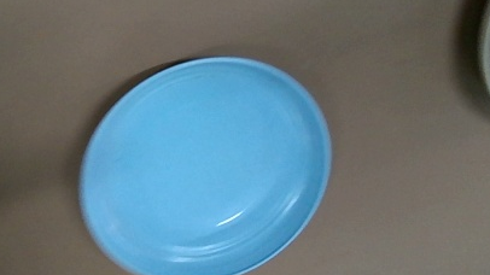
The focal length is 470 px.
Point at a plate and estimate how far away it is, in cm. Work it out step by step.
Pixel: (205, 167)
Edge pixels: (114, 261), (295, 80)
Apparent size = sqrt((295 - 114)^2 + (261 - 80)^2) = 256 px
Physical size ≈ 19.9 cm
Depth = focal length * physical size / apparent size = 470 * 19.9 / 256 = 36.5 cm
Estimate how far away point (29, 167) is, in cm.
35.5
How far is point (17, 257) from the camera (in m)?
0.383
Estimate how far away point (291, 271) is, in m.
0.453
